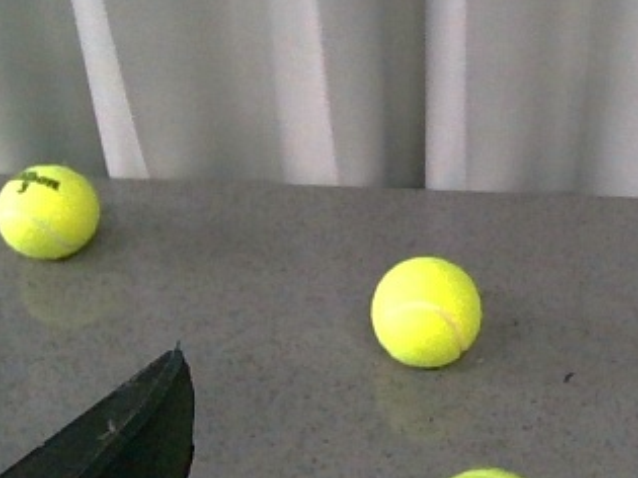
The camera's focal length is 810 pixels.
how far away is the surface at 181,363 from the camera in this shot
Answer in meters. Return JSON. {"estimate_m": 0.101}
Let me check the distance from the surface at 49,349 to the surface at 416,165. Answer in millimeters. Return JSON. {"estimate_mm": 334}
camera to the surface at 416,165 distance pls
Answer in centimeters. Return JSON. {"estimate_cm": 71.7}
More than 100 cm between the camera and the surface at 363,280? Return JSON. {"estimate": false}
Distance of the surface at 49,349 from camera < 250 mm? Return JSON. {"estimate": false}
